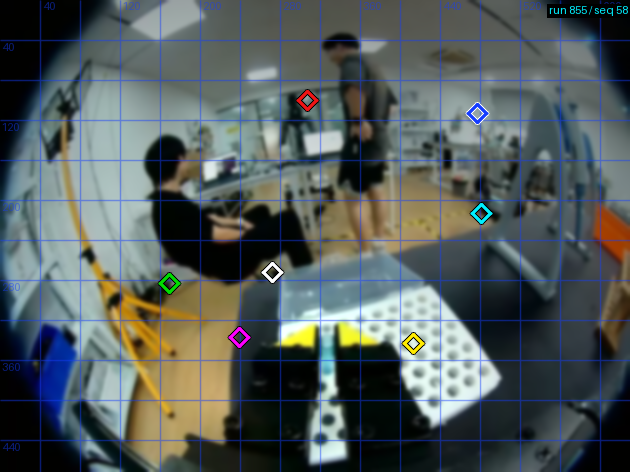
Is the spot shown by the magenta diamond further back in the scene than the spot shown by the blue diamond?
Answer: Nope
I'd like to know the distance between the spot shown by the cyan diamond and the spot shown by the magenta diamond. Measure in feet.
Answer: 9.2 feet
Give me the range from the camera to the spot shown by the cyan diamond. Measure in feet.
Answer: 6.8 feet
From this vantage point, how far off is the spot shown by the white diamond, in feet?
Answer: 5.2 feet
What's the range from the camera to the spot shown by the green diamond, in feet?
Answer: 5.3 feet
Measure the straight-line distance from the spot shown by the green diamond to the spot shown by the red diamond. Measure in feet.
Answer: 17.3 feet
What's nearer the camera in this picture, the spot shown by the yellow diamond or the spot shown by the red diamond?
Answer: The spot shown by the yellow diamond
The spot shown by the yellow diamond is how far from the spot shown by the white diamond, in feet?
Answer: 5.1 feet
